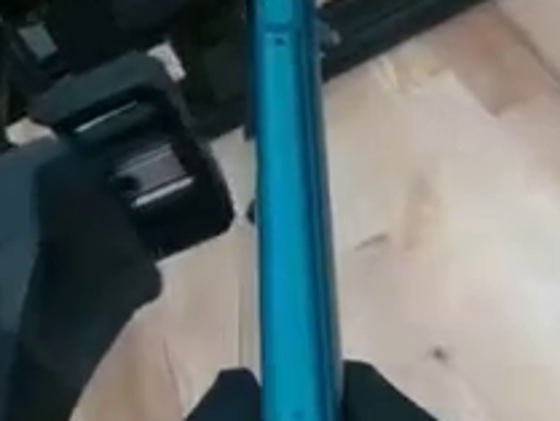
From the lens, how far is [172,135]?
212 mm

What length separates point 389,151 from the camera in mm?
560

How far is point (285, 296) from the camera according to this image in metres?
0.10

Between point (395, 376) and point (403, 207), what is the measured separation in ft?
0.40

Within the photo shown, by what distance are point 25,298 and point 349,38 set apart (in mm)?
503

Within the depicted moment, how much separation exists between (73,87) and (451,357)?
0.28 m

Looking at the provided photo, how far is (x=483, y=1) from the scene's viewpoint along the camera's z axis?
2.107 ft

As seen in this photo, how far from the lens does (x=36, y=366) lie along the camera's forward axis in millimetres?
177

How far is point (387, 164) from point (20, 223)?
1.259 feet

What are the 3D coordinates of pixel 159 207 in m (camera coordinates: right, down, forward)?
(-0.031, -0.001, 0.220)

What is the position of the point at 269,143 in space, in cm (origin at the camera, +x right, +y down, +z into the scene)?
(-0.2, -0.9, 11.4)

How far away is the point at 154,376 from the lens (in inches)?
19.44

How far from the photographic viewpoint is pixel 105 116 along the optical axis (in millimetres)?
202

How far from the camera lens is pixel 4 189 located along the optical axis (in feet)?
0.64

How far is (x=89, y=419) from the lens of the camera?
0.49 m

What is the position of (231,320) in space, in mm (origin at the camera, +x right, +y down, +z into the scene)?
(-30, 64, 503)
